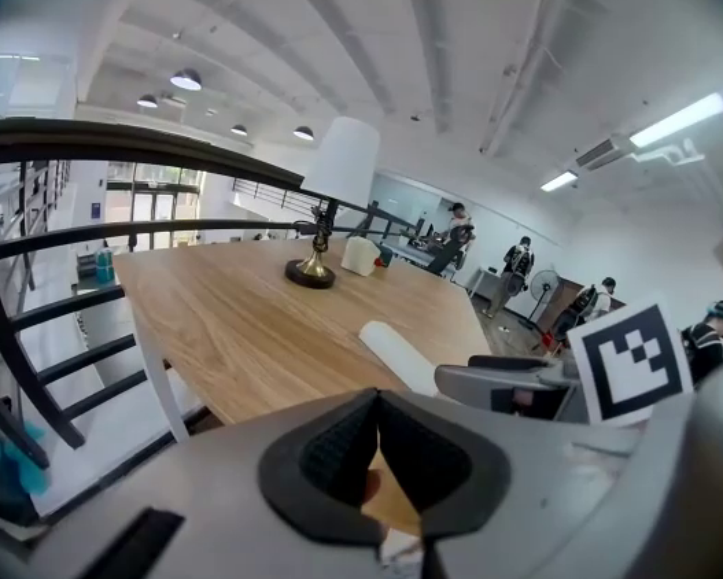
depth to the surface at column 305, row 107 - 455cm
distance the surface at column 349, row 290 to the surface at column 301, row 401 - 36cm
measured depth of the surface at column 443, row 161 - 435cm
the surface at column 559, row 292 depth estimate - 376cm
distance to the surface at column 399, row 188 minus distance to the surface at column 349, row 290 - 455cm
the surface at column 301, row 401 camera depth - 21cm
